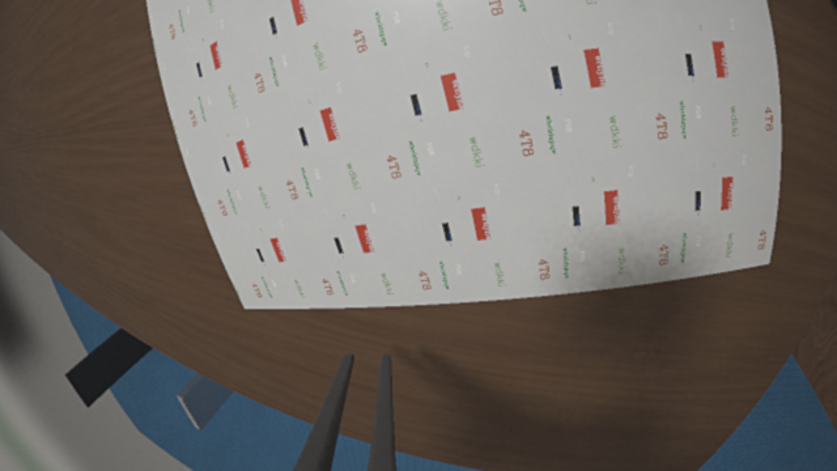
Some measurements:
<question>Distance and direction, both horizontal and vertical, from the gripper's aim to the sheet of paper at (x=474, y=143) in cm? No need to be exact.</question>
<answer>Move the gripper 4 cm right and 9 cm up.</answer>
<question>am I lined up on the surface at (x=349, y=245) to within 3 cm</question>
<answer>No</answer>
<question>Which way and how far, on each of its three axes, should the hand travel to reach the surface at (x=55, y=147) in cm? No need to be exact.</question>
<answer>35 cm left, 13 cm up and 12 cm forward, gripper frame.</answer>
<question>What's the approach distance from the fingertips to the surface at (x=398, y=194) in cm? No need to be exact.</question>
<answer>Still 1 cm.</answer>
<question>What's the image-vertical offset of the surface at (x=398, y=194) from the gripper's line in the wrist camera in cm? No need to be exact.</question>
<answer>7 cm up in the wrist view.</answer>
<question>The surface at (x=398, y=194) sits on which side of the fingers, left or right?</question>
<answer>Should be right.</answer>
